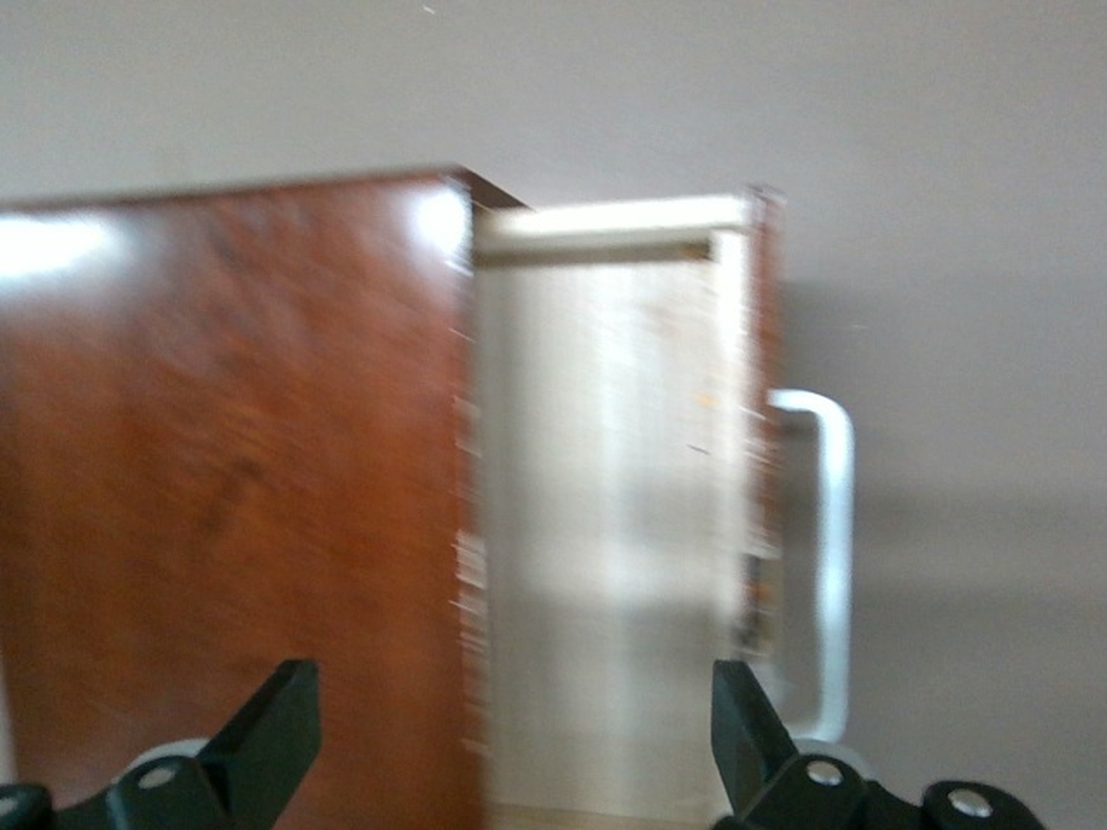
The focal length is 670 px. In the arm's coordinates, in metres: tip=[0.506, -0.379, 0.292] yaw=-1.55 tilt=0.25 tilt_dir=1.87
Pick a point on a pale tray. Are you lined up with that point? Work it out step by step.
Pale tray: pixel (606, 517)
Where the gripper would land: (617, 503)
Error right in the image ≈ -0.005 m
Error up in the image ≈ -0.008 m
Image right, in the arm's axes = (cos(yaw), sin(yaw)) = (cos(-1.55), sin(-1.55)) = (0.021, -1.000)
Image up, in the arm's axes = (-sin(yaw), cos(yaw)) = (1.000, 0.021)
Move = error right × image right + error up × image up = -0.005 × (0.021, -1.000) + (-0.008) × (1.000, 0.021) = (-0.008, 0.005) m
Goal = tip + move = (0.506, -0.379) + (-0.008, 0.005) = (0.498, -0.374) m
Distance to move = √((-0.008)² + 0.005²) = 0.009 m
Lined up (within 0.02 m)? 0.009 < 0.02, so yes
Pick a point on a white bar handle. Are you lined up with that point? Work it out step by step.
White bar handle: pixel (831, 554)
Where the gripper would land: (617, 503)
Error right in the image ≈ 0.118 m
Error up in the image ≈ -0.067 m
Image right, in the arm's axes = (cos(yaw), sin(yaw)) = (cos(-1.55), sin(-1.55)) = (0.021, -1.000)
Image up, in the arm's axes = (-sin(yaw), cos(yaw)) = (1.000, 0.021)
Move = error right × image right + error up × image up = 0.118 × (0.021, -1.000) + (-0.067) × (1.000, 0.021) = (-0.065, -0.119) m
Goal = tip + move = (0.506, -0.379) + (-0.065, -0.119) = (0.441, -0.498) m
Distance to move = √((-0.065)² + (-0.119)²) = 0.136 m
Lined up (within 0.02 m)? 0.136 ≥ 0.02, so no
